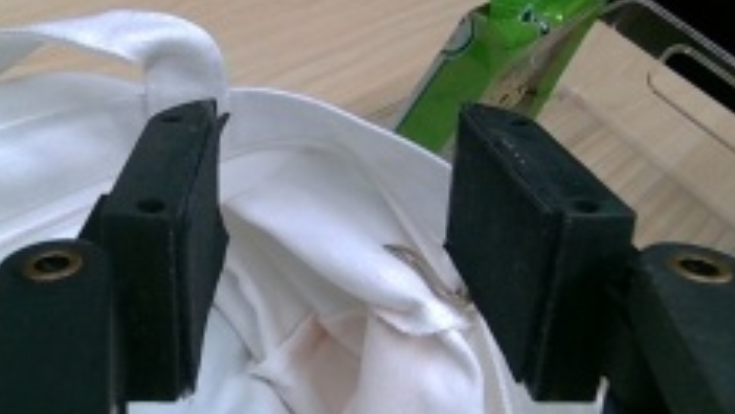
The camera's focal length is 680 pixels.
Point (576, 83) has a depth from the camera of 48 centimetres.
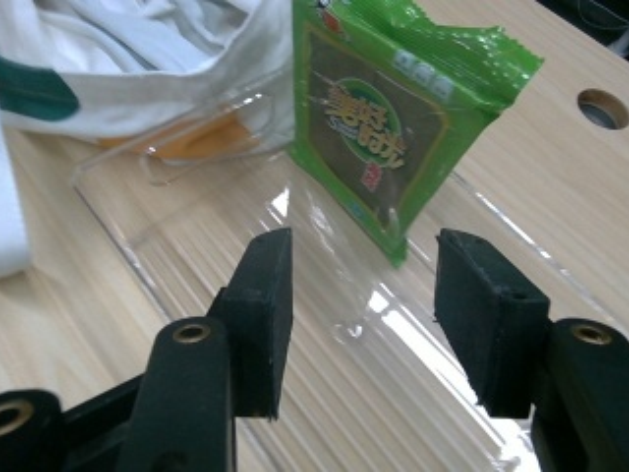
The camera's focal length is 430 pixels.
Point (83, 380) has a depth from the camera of 23 centimetres.
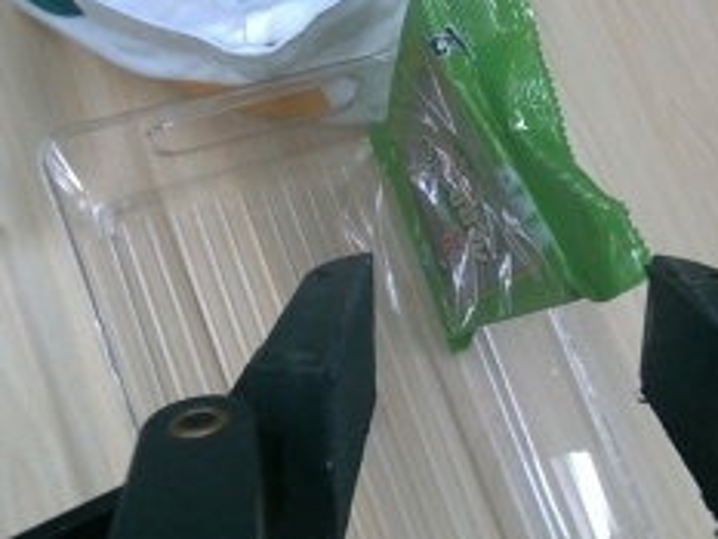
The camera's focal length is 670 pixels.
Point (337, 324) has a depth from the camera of 8 centimetres.
